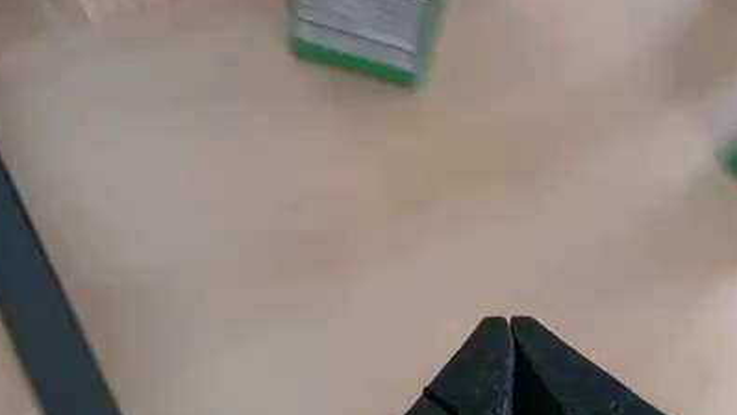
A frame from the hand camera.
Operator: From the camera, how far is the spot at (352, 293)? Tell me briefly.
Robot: It's 6.7 inches away.
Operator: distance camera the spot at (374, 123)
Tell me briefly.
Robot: Somewhere near 7.9 inches.
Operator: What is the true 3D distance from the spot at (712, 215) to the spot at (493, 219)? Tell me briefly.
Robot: It's about 3.0 inches.
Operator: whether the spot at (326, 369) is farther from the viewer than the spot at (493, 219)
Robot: Nope
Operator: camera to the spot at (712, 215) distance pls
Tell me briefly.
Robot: Maybe 7.4 inches.
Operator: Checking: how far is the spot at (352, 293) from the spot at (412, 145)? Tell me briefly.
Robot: Looks like 2.2 inches.
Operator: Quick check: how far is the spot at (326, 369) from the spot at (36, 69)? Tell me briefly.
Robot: About 5.1 inches, straight-line.
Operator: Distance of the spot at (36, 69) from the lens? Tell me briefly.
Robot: That's 7.8 inches.
